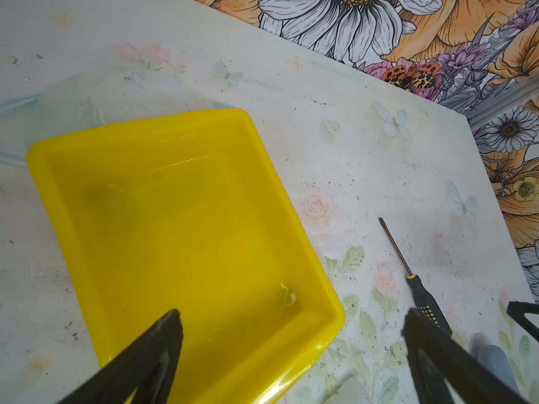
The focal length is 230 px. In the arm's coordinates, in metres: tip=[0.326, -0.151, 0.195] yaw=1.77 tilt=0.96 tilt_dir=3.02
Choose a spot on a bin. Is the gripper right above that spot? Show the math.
Bin: at (196, 224)
Where the gripper would land: (222, 314)
Error right in the picture ≈ -0.040 m
Error up in the picture ≈ 0.087 m
Picture right, in the arm's axes = (cos(yaw), sin(yaw)) = (cos(1.77), sin(1.77)) = (-0.198, 0.980)
Picture up, in the arm's axes = (-sin(yaw), cos(yaw)) = (-0.980, -0.198)
Move = error right × picture right + error up × picture up = -0.040 × (-0.198, 0.980) + 0.087 × (-0.980, -0.198) = (-0.077, -0.056) m
New position = tip + move = (0.326, -0.151) + (-0.077, -0.056) = (0.249, -0.207) m
Length of the move = √((-0.077)² + (-0.056)²) = 0.095 m
Lined up (within 0.02 m)? 0.095 ≥ 0.02, so no
